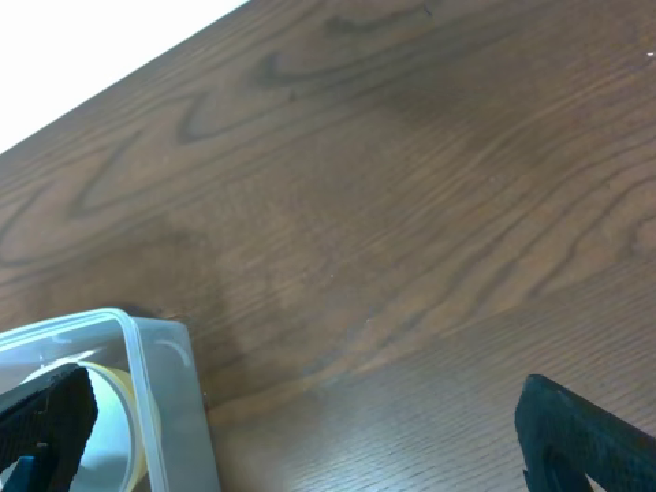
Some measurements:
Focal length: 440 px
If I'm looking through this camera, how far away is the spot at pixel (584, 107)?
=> Maybe 338mm.
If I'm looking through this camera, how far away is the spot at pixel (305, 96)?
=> Maybe 388mm.
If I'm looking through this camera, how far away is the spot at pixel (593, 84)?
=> Maybe 339mm.
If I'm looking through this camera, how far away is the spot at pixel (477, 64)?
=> Maybe 360mm.
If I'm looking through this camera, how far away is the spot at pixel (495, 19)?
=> Maybe 362mm.
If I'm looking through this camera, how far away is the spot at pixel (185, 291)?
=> Maybe 383mm.
